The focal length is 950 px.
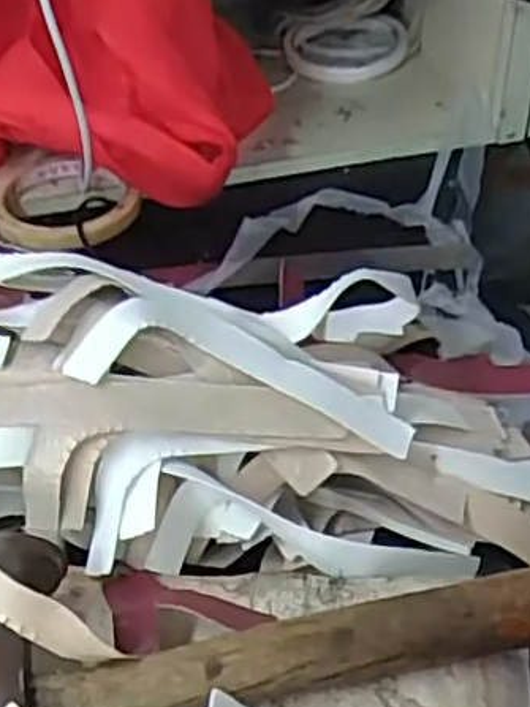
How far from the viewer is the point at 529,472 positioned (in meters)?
0.423

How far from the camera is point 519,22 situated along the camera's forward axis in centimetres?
61.4

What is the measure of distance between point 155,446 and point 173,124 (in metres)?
0.266

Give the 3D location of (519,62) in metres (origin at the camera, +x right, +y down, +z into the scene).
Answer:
(0.156, -0.175, 0.639)

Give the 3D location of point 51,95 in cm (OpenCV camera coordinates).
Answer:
(-12.1, -14.2, 55.8)

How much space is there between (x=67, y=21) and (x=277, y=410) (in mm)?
326

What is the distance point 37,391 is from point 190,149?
0.239 m

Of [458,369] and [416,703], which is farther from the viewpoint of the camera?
[458,369]

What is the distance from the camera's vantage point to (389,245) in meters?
0.574

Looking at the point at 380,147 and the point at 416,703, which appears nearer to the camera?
the point at 416,703

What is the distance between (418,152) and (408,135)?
0.53 inches

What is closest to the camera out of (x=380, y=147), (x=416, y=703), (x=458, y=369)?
(x=416, y=703)

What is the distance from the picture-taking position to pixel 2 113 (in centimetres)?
57.3

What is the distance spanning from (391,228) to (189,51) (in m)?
0.153

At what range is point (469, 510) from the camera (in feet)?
1.276

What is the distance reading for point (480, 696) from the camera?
307 millimetres

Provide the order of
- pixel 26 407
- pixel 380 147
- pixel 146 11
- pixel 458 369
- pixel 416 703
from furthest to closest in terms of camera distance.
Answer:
1. pixel 380 147
2. pixel 146 11
3. pixel 458 369
4. pixel 26 407
5. pixel 416 703

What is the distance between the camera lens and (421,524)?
390 mm

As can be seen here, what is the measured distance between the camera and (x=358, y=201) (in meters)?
0.593

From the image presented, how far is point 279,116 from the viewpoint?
69.1cm

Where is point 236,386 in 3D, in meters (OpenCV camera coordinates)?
(-0.011, 0.014, 0.377)

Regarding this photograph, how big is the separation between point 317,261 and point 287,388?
20.3 cm

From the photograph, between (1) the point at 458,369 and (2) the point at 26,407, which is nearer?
(2) the point at 26,407
